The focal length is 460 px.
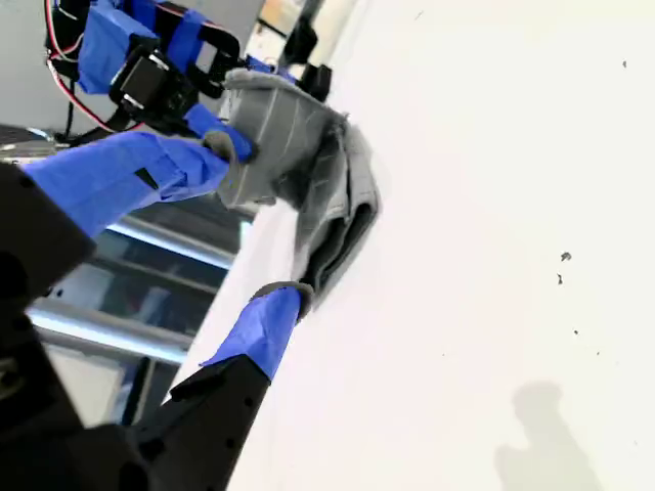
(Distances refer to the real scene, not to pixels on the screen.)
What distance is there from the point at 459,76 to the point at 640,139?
0.15 m

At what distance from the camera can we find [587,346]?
0.466ft

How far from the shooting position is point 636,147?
153 mm

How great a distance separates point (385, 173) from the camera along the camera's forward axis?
1.097ft

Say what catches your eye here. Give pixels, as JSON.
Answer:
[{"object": "towel", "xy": [308, 174]}]

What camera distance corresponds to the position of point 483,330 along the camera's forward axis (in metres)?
0.18

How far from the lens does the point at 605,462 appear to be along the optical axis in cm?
12.5

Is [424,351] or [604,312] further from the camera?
[424,351]

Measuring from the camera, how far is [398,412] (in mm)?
210

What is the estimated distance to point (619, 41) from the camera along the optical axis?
0.574 feet

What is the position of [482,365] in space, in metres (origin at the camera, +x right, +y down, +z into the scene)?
(0.057, 0.046, 0.176)

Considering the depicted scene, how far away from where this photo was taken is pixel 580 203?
6.50 inches

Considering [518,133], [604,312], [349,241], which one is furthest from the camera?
[349,241]

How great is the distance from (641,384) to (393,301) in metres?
0.14

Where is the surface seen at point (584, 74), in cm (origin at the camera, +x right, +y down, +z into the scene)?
(10.1, -6.8, 18.5)

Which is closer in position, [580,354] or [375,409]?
[580,354]

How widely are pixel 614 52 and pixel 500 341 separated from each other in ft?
0.39
